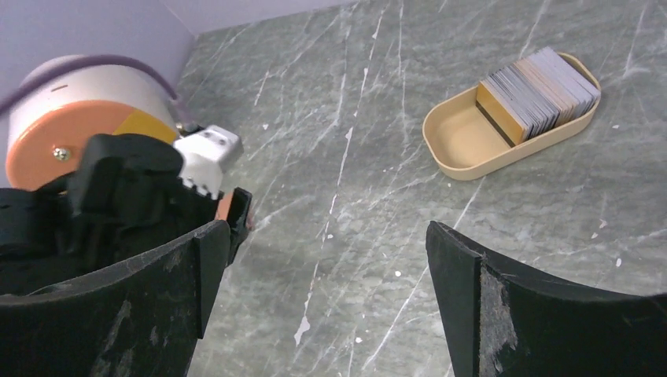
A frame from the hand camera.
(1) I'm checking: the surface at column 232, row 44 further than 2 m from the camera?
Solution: no
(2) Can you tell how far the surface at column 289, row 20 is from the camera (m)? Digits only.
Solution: 0.716
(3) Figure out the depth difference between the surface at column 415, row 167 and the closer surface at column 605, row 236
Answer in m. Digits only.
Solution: 0.120
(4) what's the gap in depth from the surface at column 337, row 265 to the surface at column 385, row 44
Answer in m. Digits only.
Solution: 0.107
